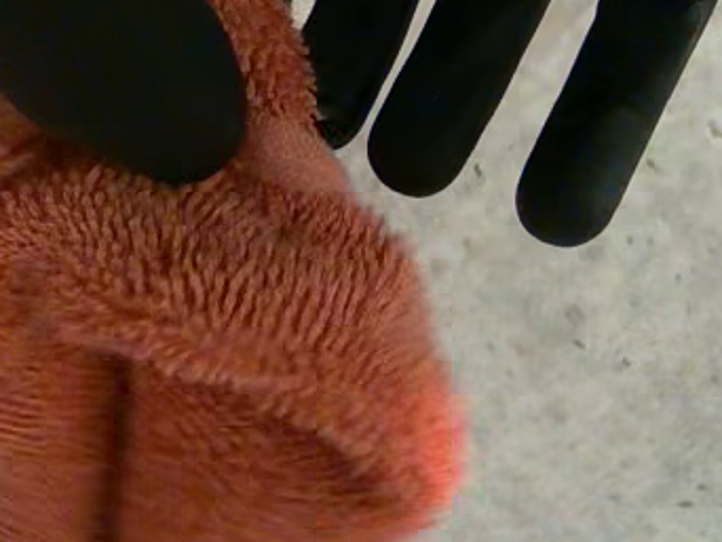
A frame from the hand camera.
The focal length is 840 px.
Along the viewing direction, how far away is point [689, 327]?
About 22.8 in.

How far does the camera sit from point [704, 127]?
That's 23.5 in.

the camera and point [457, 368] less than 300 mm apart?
nope

